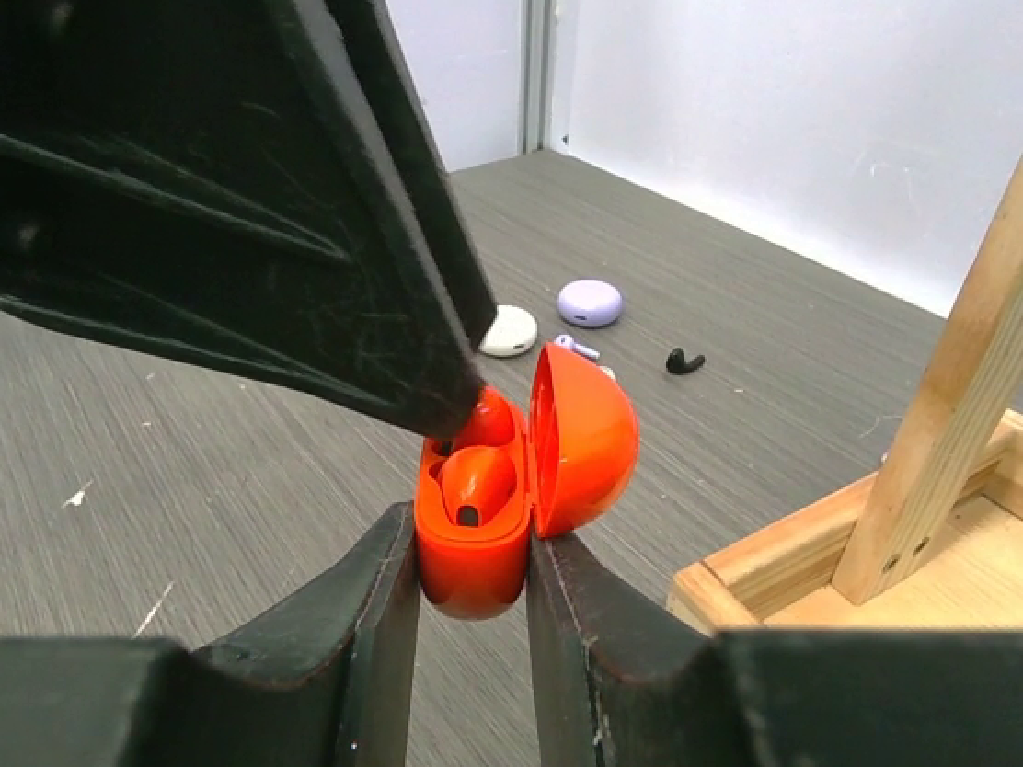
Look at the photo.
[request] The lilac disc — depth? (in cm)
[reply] Approx. 53.8 cm
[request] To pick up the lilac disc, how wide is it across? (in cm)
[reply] Approx. 4.8 cm
